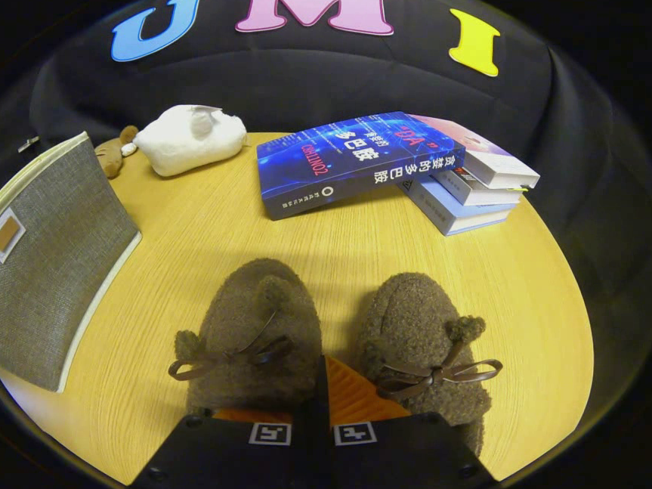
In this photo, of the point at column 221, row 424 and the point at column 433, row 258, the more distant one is the point at column 433, row 258.
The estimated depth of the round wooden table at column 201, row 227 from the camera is 27.6 cm.
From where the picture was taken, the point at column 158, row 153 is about 29.3 cm away.
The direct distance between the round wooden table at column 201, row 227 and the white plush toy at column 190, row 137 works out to 17.4 cm.
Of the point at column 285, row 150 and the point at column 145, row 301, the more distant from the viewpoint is the point at column 285, row 150.
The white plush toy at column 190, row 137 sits 30.3 cm from the camera.
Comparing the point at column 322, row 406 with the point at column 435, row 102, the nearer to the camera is the point at column 322, row 406.
